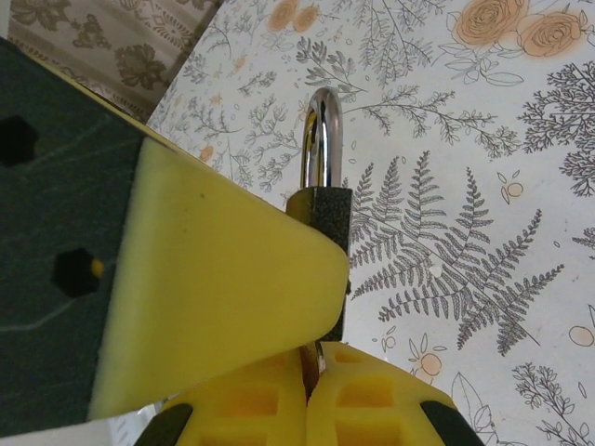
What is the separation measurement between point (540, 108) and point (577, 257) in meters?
0.081

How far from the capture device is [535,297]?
0.546 ft

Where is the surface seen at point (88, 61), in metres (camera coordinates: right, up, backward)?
(-0.295, 0.225, -0.501)

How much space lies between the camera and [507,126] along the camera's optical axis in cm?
19.7

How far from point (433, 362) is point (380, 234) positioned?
79 mm

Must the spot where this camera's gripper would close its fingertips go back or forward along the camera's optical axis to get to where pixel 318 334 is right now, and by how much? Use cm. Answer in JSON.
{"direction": "back", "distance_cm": 3.2}

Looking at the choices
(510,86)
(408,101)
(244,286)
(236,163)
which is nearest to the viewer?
(244,286)

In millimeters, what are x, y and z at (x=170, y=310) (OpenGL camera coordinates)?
(-16, -11, -45)

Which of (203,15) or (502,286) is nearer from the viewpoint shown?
(502,286)

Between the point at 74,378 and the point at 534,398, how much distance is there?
7.14 inches

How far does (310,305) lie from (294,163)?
0.243 meters

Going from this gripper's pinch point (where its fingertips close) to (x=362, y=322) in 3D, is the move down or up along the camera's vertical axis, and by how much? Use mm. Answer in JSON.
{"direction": "down", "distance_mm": 24}

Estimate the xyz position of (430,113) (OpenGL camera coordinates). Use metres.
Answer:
(0.083, 0.069, -0.228)

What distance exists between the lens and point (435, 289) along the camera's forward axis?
0.643ft

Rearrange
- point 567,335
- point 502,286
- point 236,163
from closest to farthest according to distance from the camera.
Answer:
point 567,335 < point 502,286 < point 236,163

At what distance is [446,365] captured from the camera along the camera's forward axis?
0.182 meters

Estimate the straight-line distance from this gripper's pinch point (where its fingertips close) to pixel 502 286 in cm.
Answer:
12.8

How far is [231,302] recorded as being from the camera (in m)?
0.050

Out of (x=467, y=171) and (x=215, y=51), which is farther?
(x=215, y=51)

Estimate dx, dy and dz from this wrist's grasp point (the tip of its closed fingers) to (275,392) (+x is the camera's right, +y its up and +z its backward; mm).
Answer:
(-6, 3, 25)

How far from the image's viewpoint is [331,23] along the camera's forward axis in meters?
0.315

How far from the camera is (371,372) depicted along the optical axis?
73 mm

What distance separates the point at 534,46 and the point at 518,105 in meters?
0.036

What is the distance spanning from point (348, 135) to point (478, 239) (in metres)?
0.121

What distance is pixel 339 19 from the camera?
0.310m

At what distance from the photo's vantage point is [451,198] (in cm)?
20.5
